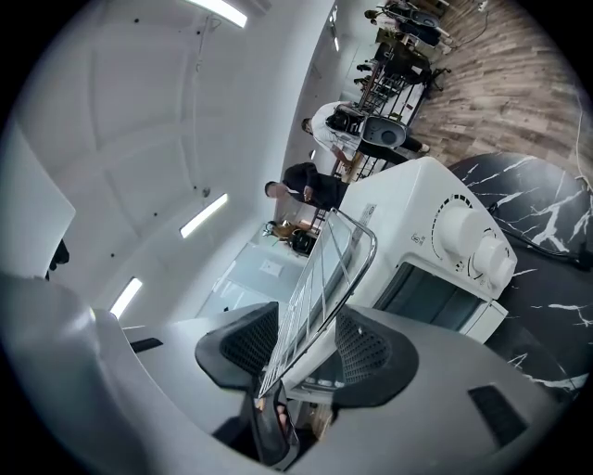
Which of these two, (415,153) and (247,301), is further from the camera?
(247,301)

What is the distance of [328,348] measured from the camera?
0.119 meters

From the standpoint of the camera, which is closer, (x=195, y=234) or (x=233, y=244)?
(x=195, y=234)

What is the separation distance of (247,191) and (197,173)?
4.841ft

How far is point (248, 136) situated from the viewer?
263.2cm

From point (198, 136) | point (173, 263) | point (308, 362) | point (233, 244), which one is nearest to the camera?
point (308, 362)

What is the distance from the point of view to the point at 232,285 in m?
2.765

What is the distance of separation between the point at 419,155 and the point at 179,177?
401.8cm

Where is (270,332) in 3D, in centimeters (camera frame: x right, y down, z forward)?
(-2.3, 6.7, 8.6)

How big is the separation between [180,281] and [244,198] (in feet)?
9.150

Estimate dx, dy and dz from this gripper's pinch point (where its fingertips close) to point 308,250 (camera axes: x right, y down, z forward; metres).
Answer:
(0.074, 0.109, 1.620)

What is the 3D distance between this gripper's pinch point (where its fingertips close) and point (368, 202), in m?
0.134

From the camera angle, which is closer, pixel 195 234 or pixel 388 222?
pixel 388 222

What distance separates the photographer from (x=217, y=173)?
116.57 inches

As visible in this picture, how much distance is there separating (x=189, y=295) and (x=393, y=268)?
349.7 centimetres

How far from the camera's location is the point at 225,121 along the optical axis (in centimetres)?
229.7

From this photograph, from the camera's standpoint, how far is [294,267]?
3.502 meters

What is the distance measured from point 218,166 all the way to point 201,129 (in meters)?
1.005

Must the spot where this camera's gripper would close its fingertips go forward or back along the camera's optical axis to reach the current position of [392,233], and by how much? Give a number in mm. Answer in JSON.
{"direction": "back", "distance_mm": 20}

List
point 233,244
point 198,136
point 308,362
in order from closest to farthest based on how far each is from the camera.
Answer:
point 308,362 < point 198,136 < point 233,244

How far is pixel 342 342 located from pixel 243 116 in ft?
11.919

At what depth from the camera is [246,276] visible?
299.0 centimetres

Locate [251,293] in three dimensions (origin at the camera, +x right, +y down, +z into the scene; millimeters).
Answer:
(-1091, 1208, 2768)

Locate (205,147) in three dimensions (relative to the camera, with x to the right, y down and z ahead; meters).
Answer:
(-2.034, -1.878, 2.276)

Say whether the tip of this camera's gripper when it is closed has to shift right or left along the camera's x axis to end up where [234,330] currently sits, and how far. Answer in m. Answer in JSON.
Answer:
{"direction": "left", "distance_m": 0.027}

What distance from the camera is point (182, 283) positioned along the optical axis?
7.908 feet

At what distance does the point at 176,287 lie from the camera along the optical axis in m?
2.319
